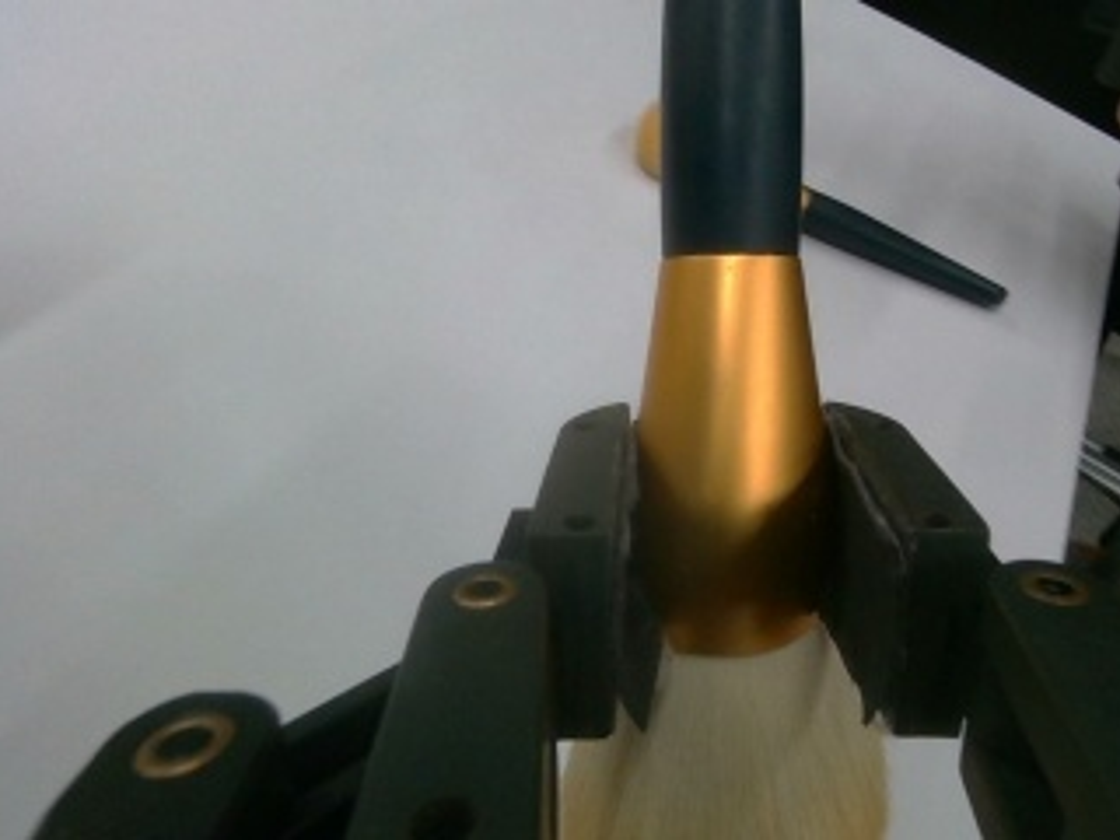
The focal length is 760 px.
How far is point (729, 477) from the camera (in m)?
0.079
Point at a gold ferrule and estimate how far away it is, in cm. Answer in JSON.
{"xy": [729, 428], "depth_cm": 7.9}
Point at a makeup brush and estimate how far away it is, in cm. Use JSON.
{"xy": [754, 761], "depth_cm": 7.9}
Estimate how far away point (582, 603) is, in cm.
6.7
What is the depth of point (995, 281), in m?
0.352
